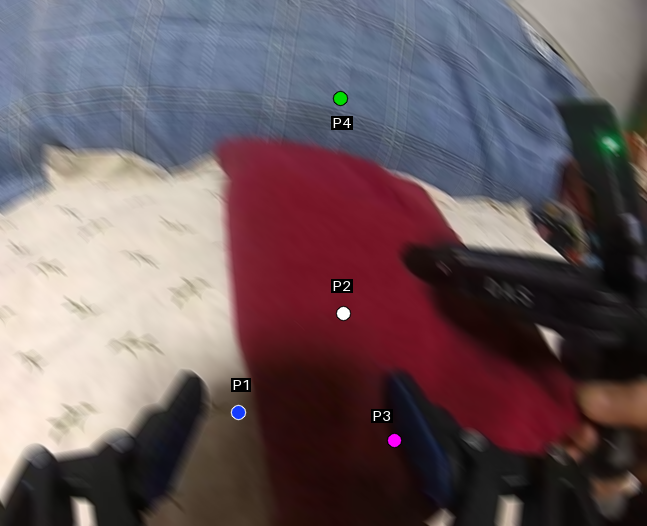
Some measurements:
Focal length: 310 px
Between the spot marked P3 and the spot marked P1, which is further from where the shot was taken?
spot marked P1
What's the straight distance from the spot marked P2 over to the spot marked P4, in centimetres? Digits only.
28.5
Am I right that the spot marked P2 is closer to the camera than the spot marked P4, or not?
Yes.
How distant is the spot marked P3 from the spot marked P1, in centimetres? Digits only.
6.8
